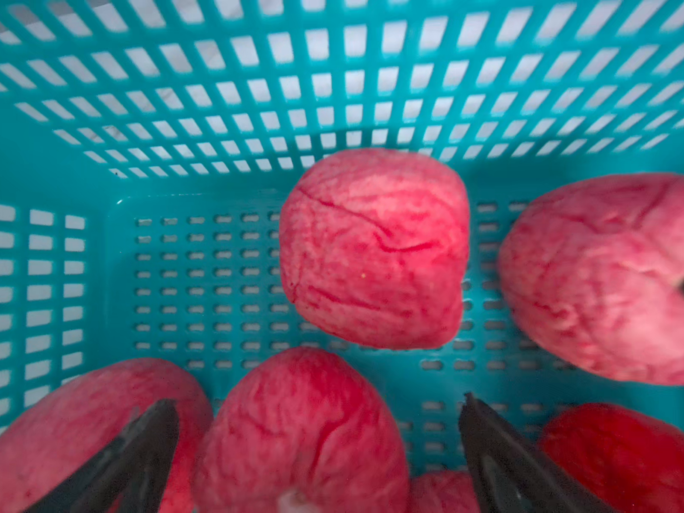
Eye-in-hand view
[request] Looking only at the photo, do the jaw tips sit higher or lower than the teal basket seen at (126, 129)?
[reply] Lower
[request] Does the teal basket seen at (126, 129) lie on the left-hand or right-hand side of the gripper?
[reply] Left
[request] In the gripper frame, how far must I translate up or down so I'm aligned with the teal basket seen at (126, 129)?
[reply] 7.7cm up
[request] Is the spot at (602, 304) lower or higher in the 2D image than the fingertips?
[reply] Higher
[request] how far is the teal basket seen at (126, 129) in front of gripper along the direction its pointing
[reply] About 6.0cm
